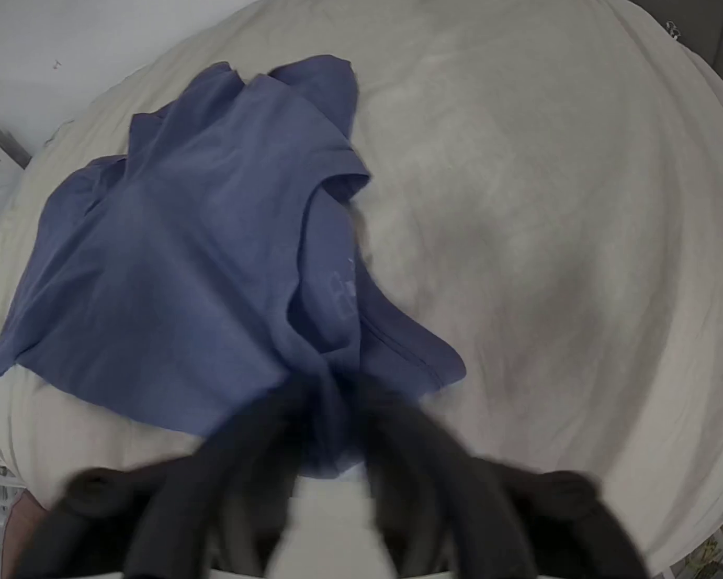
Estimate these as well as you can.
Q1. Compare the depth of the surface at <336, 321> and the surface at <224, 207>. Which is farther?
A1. The surface at <224, 207>, I'd say.

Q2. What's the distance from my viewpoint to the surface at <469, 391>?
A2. Close to 4.9 in.

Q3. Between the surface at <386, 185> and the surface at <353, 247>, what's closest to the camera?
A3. That's the surface at <353, 247>.

